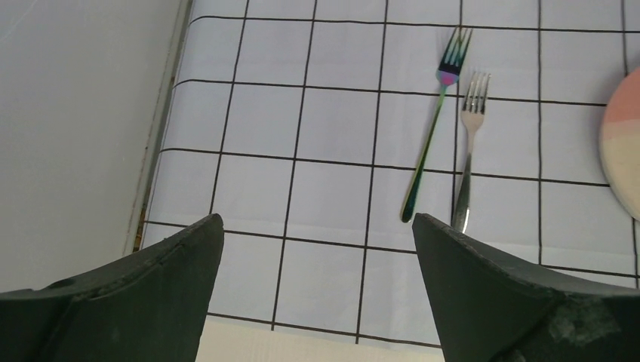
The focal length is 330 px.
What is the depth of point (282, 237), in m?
0.333
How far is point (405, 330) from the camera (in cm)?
30.5
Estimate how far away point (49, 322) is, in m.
0.054
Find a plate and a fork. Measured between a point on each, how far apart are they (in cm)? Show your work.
Plate: pixel (620, 122), depth ≈ 31.2 cm
Fork: pixel (452, 62), depth ≈ 34.6 cm
Gap in the image plane ≈ 16.6 cm
Depth gap = 34.6 - 31.2 = 3.4 cm
Total distance = √(gap in the image plane² + depth gap²) = √(16.6² + 3.4²) = 16.9 cm
